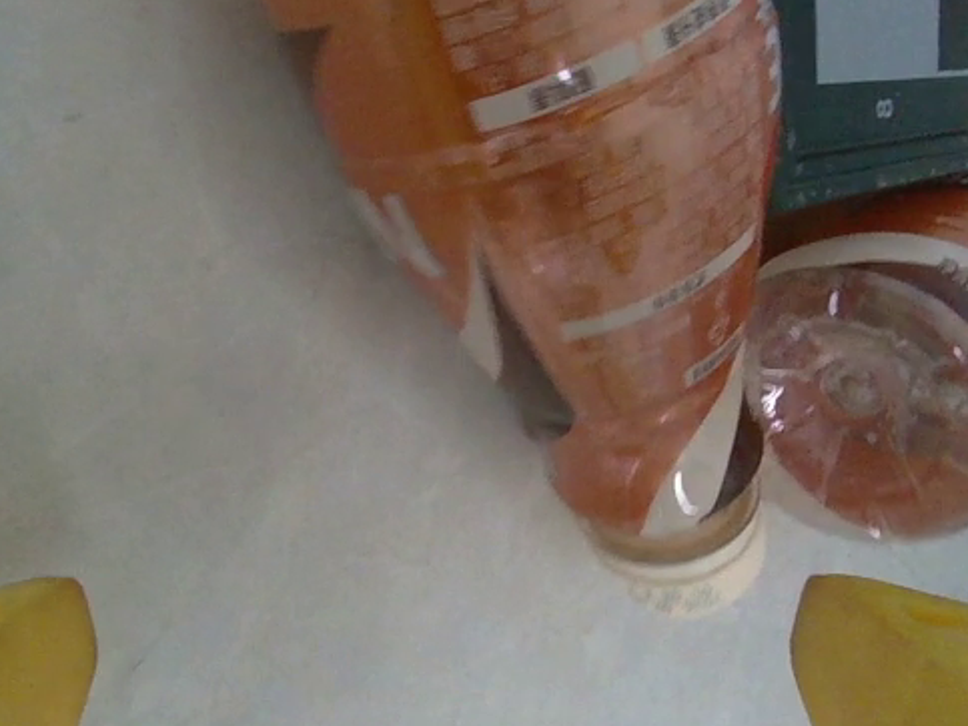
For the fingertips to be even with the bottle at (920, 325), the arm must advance 42 millimetres.
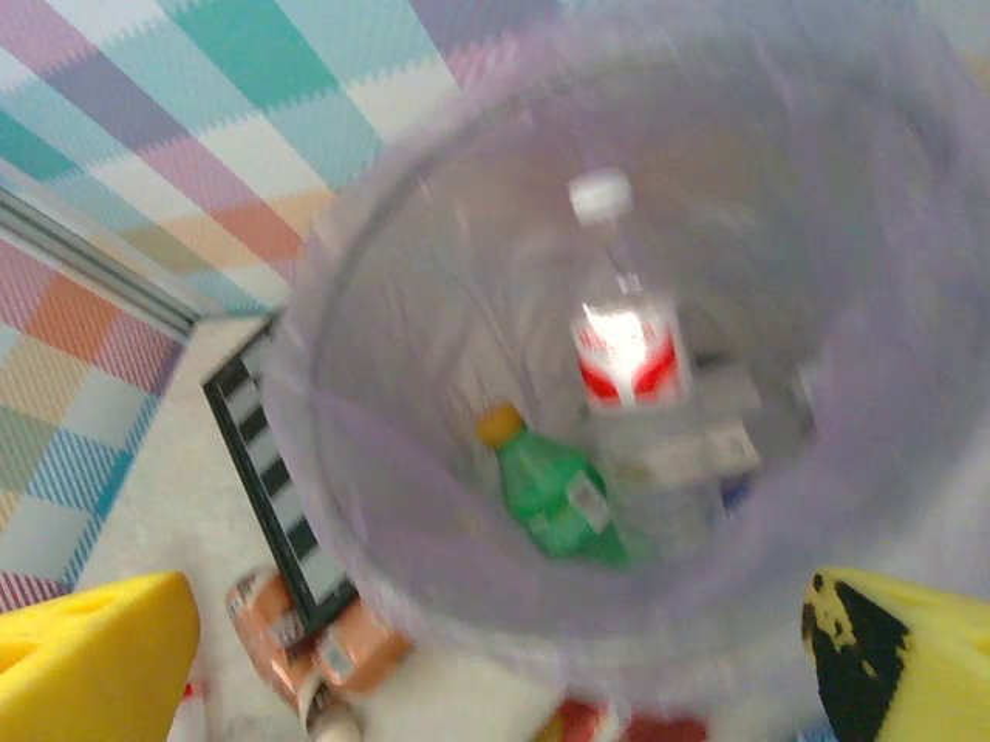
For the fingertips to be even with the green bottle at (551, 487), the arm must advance 237 millimetres.
